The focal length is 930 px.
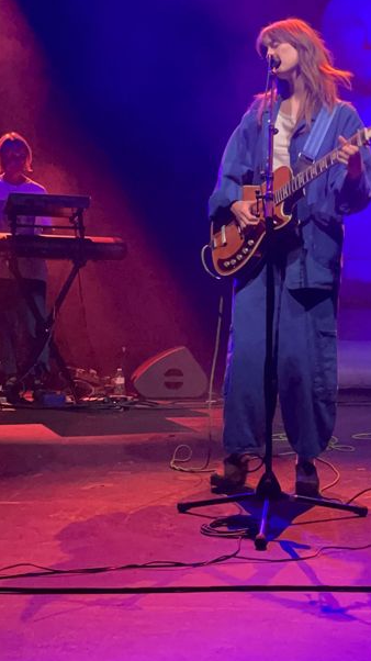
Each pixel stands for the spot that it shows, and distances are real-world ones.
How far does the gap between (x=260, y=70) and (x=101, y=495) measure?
556 centimetres

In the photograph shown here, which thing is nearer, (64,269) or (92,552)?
(92,552)

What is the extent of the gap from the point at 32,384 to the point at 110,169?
2221 mm

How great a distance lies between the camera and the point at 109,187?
28.8 feet

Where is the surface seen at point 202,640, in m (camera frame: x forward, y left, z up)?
(2.19, -0.04, -0.74)

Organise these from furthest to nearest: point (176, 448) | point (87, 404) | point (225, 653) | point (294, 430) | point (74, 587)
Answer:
point (87, 404) → point (176, 448) → point (294, 430) → point (74, 587) → point (225, 653)

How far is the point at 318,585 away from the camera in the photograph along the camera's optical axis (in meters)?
2.62

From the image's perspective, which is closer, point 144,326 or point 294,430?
point 294,430

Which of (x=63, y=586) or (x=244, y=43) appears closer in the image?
(x=63, y=586)

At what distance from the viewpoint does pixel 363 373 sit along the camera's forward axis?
26.2ft

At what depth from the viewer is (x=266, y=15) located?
852 centimetres

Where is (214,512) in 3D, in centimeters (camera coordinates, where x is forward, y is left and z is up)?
(371, -12, -73)

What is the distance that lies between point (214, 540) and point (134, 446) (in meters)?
2.21

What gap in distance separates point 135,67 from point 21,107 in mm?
1118

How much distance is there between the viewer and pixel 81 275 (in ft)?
29.2

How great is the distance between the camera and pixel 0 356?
7.86 m

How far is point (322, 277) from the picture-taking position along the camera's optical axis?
3.76m

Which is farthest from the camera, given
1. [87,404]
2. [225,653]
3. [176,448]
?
[87,404]

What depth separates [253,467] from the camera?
186 inches

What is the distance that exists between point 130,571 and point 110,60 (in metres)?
6.65

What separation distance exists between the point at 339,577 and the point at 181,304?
6.13 meters

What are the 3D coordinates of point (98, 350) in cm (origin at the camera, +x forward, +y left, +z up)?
(891, 83, -20)

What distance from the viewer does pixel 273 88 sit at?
3717mm
